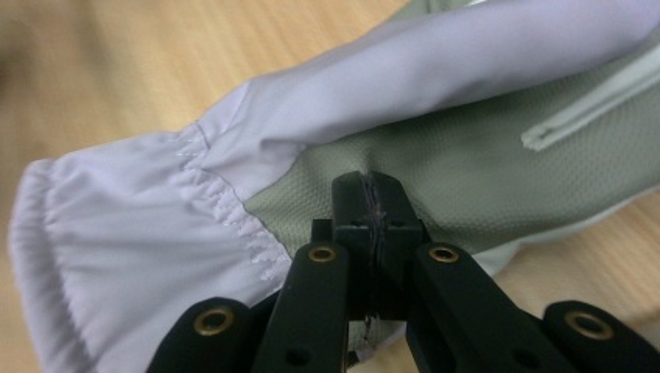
shallower of the surface at (508, 115) and the surface at (495, 212) - The surface at (495, 212).
depth reading for the surface at (284, 250) - 11 centimeters.
the surface at (397, 288) camera range - 8 centimeters.
the surface at (408, 157) distance from lens - 12 centimeters.
the surface at (523, 246)/the surface at (600, 347) farther from lens - The surface at (523, 246).
line length the surface at (523, 246) to the surface at (284, 250) - 8 centimeters.
